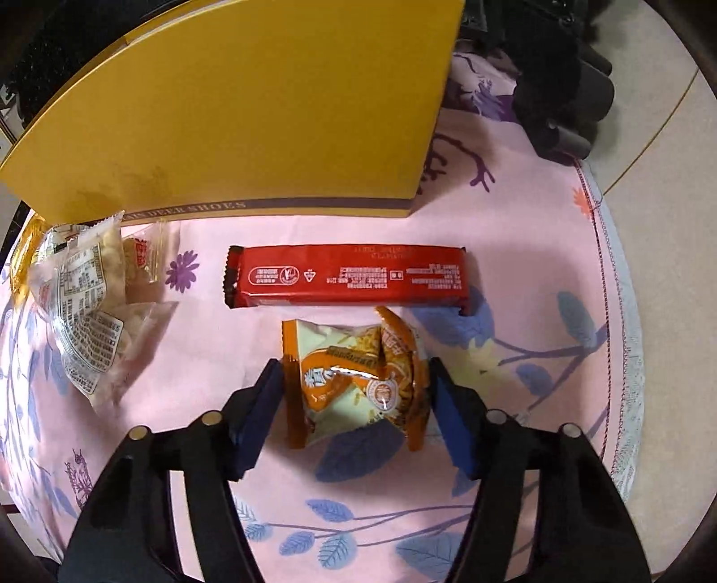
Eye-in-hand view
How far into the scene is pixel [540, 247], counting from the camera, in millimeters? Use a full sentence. Pixel [540, 247] has a depth from the camera of 147 mm.
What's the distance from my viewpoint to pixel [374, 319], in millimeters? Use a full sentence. Looking through the camera, pixel [374, 319] is about 130 mm away.
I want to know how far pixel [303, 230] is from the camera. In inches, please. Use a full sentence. From the viewpoint of this photo, pixel [303, 230] is 5.8 in away.
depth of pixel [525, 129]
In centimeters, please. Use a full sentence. From the viewpoint of this photo, pixel [525, 129] is 18.9 cm away.
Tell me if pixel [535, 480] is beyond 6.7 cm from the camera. Yes
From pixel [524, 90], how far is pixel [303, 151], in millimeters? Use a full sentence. Going straight from pixel [524, 90] to pixel [303, 151] covers 240 mm.
